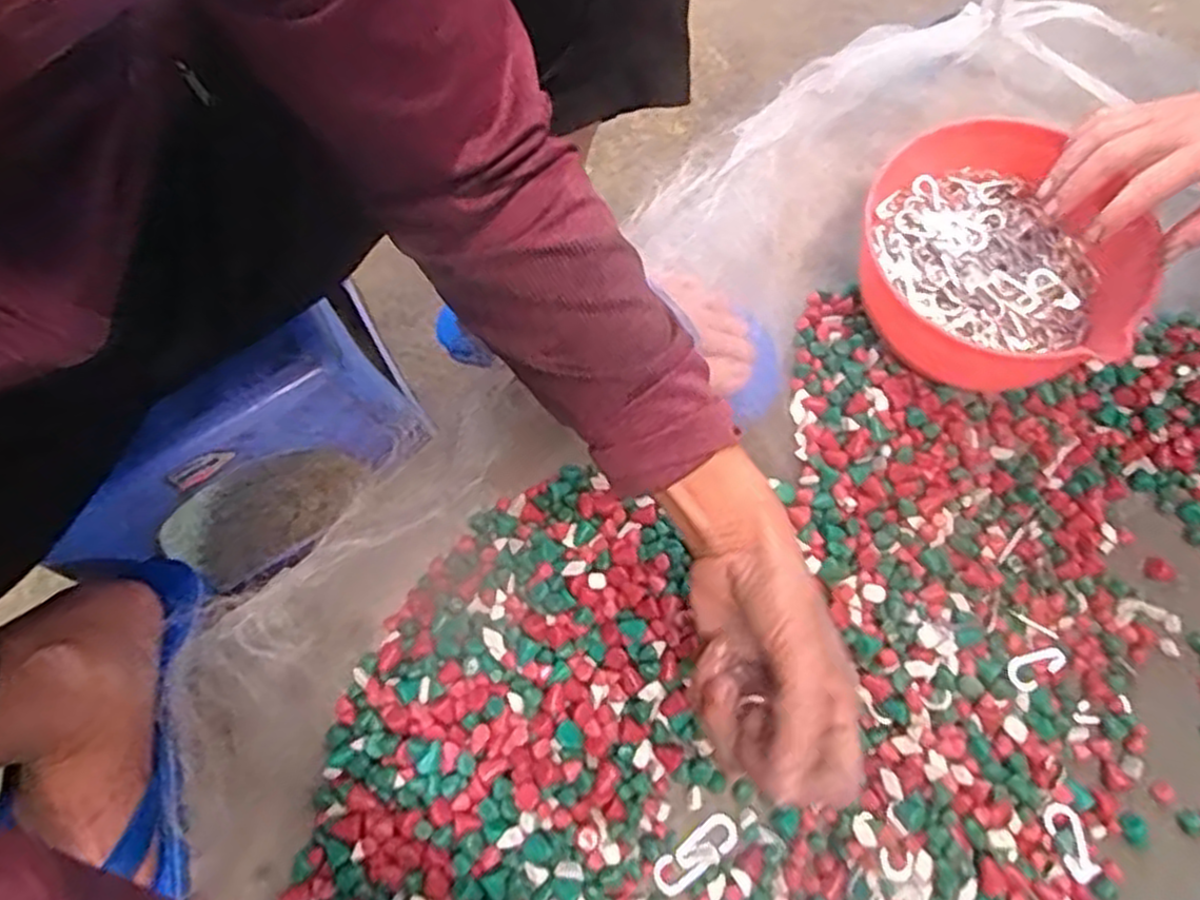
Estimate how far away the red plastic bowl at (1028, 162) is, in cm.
55.7
